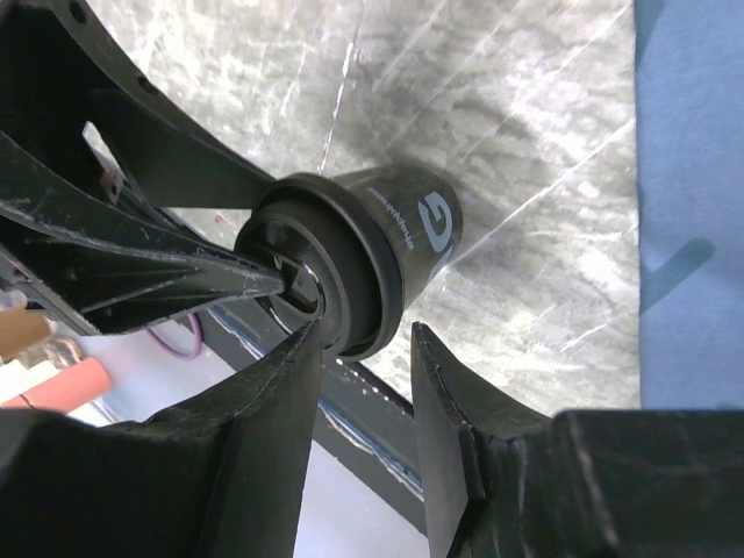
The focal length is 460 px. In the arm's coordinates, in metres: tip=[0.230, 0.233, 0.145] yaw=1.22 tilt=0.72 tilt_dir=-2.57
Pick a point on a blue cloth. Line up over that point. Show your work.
Blue cloth: at (688, 40)
Where the gripper would land: (514, 219)
Gap right in the image ≈ 0.060 m
Gap up in the image ≈ 0.086 m
Image right, in the arm's axes = (cos(yaw), sin(yaw)) = (cos(1.22), sin(1.22)) = (0.344, 0.939)
Image up, in the arm's axes = (-sin(yaw), cos(yaw)) = (-0.939, 0.344)
Move = gap right * image right + gap up * image up = 0.060 * (0.344, 0.939) + 0.086 * (-0.939, 0.344) = (-0.060, 0.086) m
Target = tip + move = (0.230, 0.233) + (-0.060, 0.086) = (0.170, 0.319) m
Length of the move = sqrt((-0.060)^2 + 0.086^2) = 0.105 m
Lined up before the move (within 0.02 m)? 0.105 >= 0.02, so no
